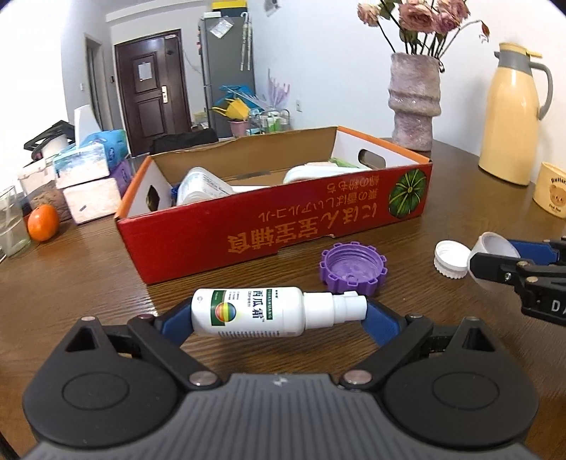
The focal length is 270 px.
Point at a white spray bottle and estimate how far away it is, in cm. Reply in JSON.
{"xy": [247, 311], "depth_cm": 12.9}
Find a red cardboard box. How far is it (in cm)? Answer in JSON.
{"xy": [276, 226], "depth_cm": 23.4}
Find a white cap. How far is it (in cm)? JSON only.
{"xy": [451, 260], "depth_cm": 20.7}
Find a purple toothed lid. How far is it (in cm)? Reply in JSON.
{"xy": [353, 268], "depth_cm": 20.5}
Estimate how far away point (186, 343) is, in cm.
17.0
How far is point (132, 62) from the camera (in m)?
3.156
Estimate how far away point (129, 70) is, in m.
3.219
